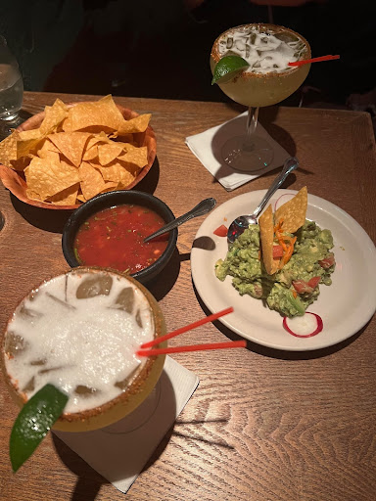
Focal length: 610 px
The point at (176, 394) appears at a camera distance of 0.53 meters.
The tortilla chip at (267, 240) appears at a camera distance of 0.55 meters.
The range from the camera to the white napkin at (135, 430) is 0.51 meters.
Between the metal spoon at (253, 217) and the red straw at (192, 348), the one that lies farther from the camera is the metal spoon.
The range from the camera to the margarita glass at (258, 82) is 0.62 meters.
